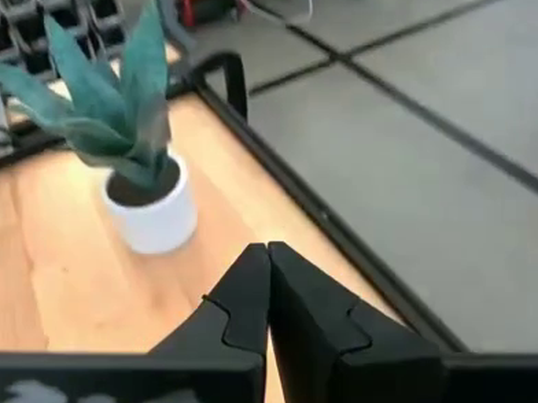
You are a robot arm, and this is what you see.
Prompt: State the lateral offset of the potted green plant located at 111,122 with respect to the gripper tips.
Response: 4.2 inches left.

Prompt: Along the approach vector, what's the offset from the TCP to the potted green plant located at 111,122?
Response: 11.1 inches.

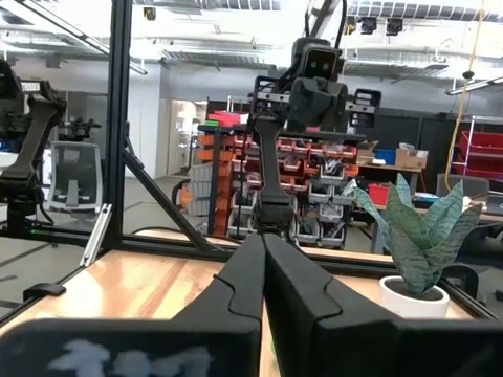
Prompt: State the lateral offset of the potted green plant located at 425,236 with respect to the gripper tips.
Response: 10.1 inches right.

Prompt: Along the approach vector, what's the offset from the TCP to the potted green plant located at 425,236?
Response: 12.2 inches.

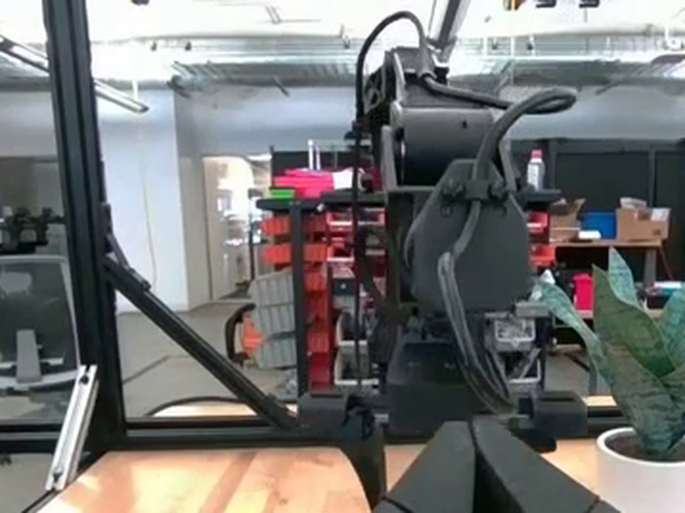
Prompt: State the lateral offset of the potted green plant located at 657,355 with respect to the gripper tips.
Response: 7.2 inches right.

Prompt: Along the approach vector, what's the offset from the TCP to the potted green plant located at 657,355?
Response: 13.7 inches.

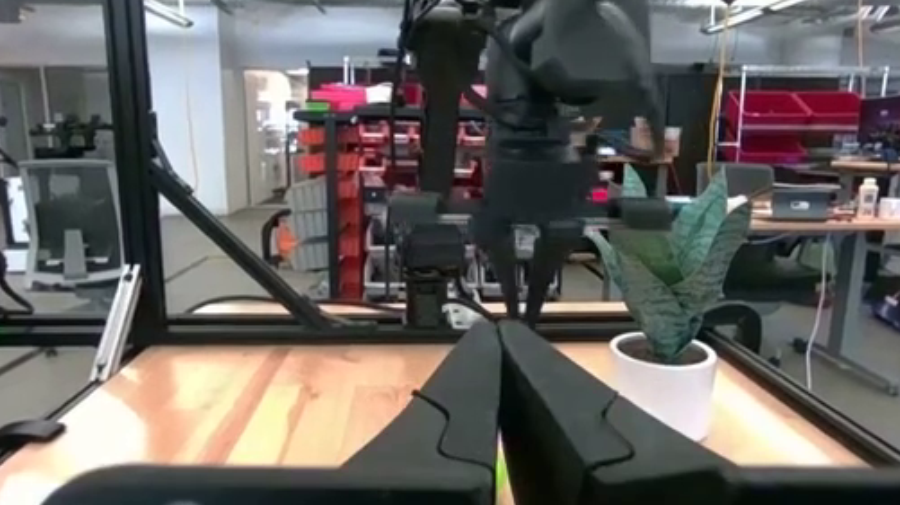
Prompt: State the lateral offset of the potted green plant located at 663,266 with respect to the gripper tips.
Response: 7.0 inches right.

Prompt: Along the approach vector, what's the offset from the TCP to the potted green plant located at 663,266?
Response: 13.7 inches.

